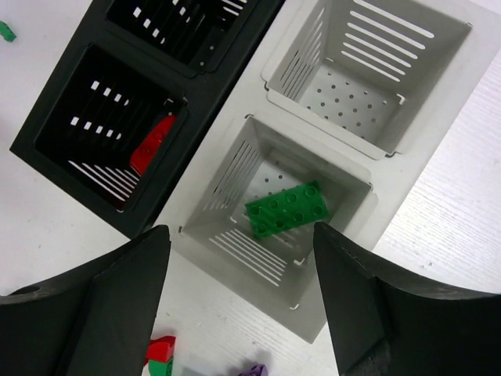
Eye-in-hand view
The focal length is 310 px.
Prompt: what's the side-to-side gap from the fingers to the green lego at (298, 207)
Response: 0.044 m to the right

Prompt: teleop check: sideways distance from claw to the white bin at (357, 66)?
Response: 0.091 m to the right

Prompt: How far does the camera sit from the green lego at (298, 207)?
Response: roughly 0.255 m

